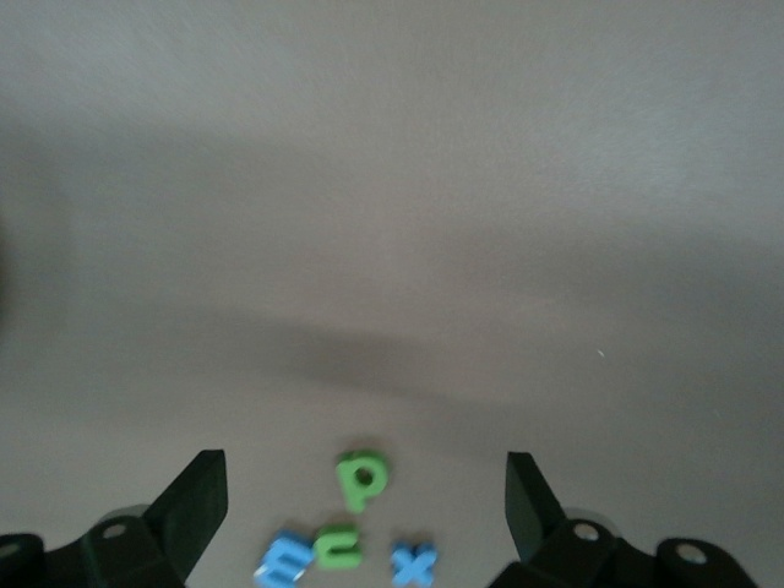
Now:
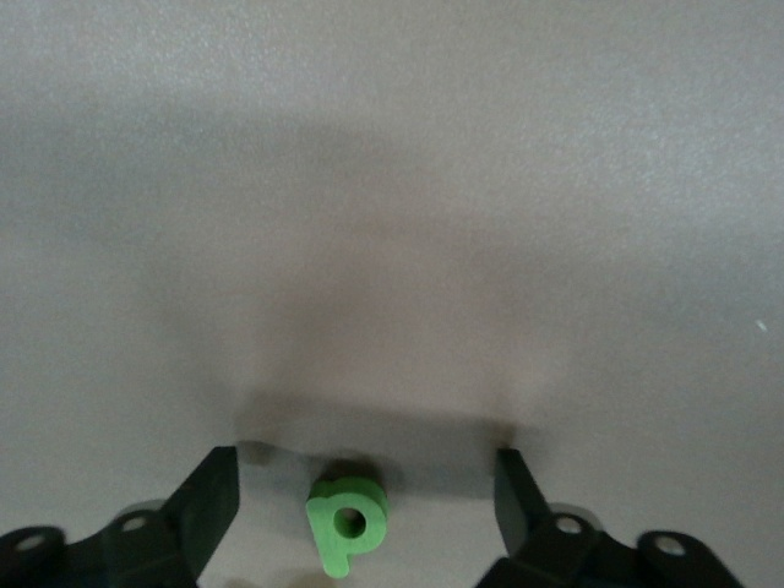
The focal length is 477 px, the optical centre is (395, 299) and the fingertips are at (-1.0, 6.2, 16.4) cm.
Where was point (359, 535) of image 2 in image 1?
[370, 484]
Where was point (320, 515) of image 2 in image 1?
[345, 473]
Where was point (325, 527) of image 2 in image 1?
[348, 480]
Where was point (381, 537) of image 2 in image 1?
[384, 484]
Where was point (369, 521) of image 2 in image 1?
[376, 475]
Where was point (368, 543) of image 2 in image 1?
[376, 488]
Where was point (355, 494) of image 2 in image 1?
[366, 458]
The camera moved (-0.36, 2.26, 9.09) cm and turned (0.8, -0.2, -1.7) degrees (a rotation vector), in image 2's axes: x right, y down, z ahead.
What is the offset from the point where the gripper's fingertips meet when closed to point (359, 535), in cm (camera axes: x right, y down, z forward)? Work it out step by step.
In image 1: (370, 484)
Lens distortion: small
With the camera's turn undone = (370, 484) rotated by (-0.8, 0.2, 1.7) degrees = (366, 491)
Parallax in y = 491 − 535 = -44 px
Pixels from centre = 491 − 299 = 192 px
Depth = (focal length × move down − pixels from centre × move ahead) / parallax = (477 × 2.26 − 192 × 9.09) / (-44) = (1078.02 − 1745.28) / (-44) = -667.26 / (-44) = 15.2 cm
Right of the camera = (x − centre x) × depth / focal length = (359 − 395) × 15.2 / 477 = -1.1 cm
Down from the camera = (y − centre y) × depth / focal length = (535 − 299) × 15.2 / 477 = 7.5 cm
Offset = (right, down, depth) − fingertips = (-1.1, 7.5, 15.2) − (-1.0, 6.2, 16.4) = (-0.1, 1.3, -1.2) cm
Between the fingers? maybe
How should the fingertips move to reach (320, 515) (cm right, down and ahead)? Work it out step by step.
In image 1: (345, 473)
Lens distortion: small
With the camera's turn undone = (345, 473) rotated by (-0.8, 0.2, 1.7) degrees = (341, 479)
Parallax in y = 479 − 515 = -36 px
Pixels from centre = 479 − 299 = 180 px
Depth = (focal length × move down − pixels from centre × move ahead) / parallax = (477 × 2.26 − 180 × 9.09) / (-36) = (1078.02 − 1636.2) / (-36) = -558.18 / (-36) = 15.5 cm
Right of the camera = (x − centre x) × depth / focal length = (320 − 395) × 15.5 / 477 = -2.4 cm
Down from the camera = (y − centre y) × depth / focal length = (515 − 299) × 15.5 / 477 = 7.0 cm
Offset = (right, down, depth) − fingertips = (-2.4, 7.0, 15.5) − (-1.0, 6.2, 16.4) = (-1.4, 0.8, -0.9) cm
Between the fingers? yes
